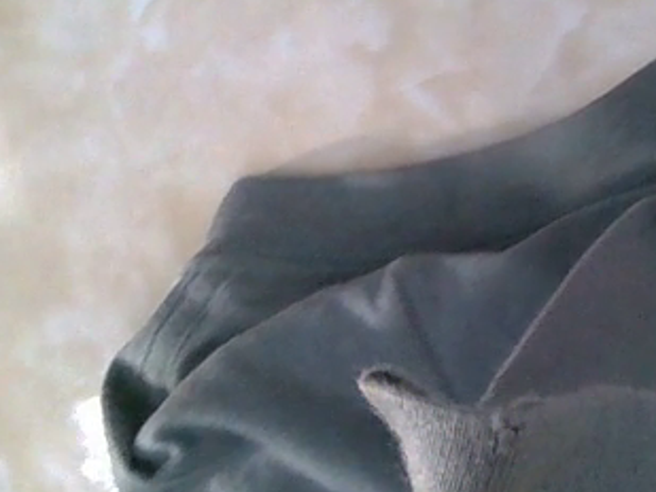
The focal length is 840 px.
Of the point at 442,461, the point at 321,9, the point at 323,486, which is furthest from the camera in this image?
the point at 321,9

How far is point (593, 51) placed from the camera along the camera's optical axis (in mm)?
214

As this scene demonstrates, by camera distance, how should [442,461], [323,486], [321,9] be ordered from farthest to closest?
1. [321,9]
2. [323,486]
3. [442,461]

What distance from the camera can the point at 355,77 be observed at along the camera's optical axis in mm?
222

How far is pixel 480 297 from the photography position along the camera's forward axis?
190 mm

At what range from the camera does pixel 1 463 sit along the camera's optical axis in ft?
0.755

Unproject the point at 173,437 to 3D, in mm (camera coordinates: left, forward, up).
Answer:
(34, 193, -43)

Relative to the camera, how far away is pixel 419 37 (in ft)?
0.723

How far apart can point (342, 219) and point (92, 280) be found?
0.069 m

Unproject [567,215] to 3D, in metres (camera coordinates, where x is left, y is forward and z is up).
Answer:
(-0.059, 0.200, 0.008)

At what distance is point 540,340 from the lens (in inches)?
6.92

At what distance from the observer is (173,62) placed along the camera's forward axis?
231 millimetres

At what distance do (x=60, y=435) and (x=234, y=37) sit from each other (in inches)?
4.49

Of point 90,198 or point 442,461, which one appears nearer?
point 442,461

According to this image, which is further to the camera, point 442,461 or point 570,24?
point 570,24

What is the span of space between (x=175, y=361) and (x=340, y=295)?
0.141ft

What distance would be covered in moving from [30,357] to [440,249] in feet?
0.365

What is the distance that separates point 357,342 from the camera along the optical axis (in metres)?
0.192

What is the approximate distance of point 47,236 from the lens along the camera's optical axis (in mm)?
232

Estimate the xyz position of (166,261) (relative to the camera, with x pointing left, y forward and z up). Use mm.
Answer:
(41, 228, -4)

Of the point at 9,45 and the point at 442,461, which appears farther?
the point at 9,45

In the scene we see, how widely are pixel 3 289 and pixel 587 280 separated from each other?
0.151 metres

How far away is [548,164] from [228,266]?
0.275 ft
